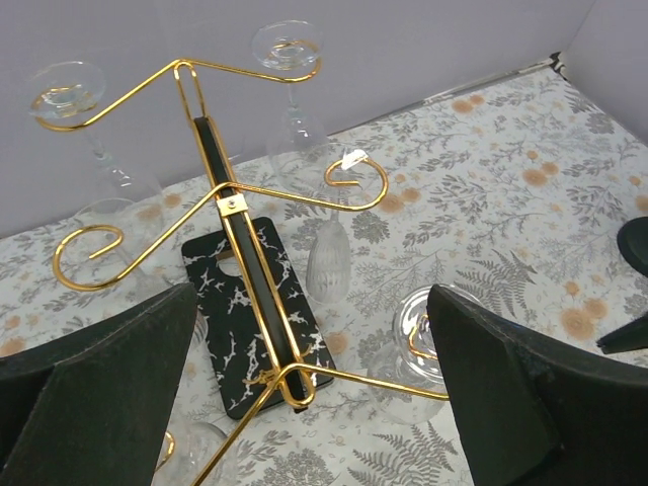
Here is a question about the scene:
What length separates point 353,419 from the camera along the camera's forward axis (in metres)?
0.47

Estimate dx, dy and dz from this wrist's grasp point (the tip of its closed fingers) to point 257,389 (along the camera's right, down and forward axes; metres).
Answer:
(-0.068, 0.151, 0.322)

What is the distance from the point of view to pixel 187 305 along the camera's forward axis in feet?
0.46

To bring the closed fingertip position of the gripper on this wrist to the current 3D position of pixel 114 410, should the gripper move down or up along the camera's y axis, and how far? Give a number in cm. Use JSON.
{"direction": "down", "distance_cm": 1.9}

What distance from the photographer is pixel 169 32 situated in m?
0.49

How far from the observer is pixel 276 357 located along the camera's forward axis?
25.6 cm

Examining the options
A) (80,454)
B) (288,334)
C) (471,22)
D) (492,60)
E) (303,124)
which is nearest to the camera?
(80,454)

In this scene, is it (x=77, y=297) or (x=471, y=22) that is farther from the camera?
(x=471, y=22)

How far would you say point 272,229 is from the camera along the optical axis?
592 millimetres

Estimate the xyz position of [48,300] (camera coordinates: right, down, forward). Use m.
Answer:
(-0.375, 0.075, 0.549)

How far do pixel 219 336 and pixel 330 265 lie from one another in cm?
17.8

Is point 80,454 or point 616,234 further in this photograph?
point 616,234

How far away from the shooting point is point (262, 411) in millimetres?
476

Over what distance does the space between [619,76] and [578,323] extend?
0.56 metres

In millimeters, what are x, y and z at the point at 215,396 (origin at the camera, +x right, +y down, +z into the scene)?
(-124, 183, 485)

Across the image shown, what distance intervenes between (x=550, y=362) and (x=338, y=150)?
0.65 m

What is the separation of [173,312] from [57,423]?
0.06 meters

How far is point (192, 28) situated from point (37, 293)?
41.9 centimetres

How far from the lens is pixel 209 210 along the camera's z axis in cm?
63.4

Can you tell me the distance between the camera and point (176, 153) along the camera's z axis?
630 millimetres

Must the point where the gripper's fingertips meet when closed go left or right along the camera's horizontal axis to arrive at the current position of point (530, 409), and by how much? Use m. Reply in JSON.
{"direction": "right", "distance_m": 0.045}

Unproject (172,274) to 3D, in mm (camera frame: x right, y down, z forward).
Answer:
(-207, 41, 572)

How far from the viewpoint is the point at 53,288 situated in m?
0.56

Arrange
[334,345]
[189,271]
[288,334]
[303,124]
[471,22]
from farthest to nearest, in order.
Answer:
[471,22] > [189,271] > [334,345] > [303,124] > [288,334]

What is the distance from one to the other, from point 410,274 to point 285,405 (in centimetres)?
25.1

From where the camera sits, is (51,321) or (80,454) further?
(51,321)

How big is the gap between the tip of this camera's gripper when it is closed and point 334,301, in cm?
40.6
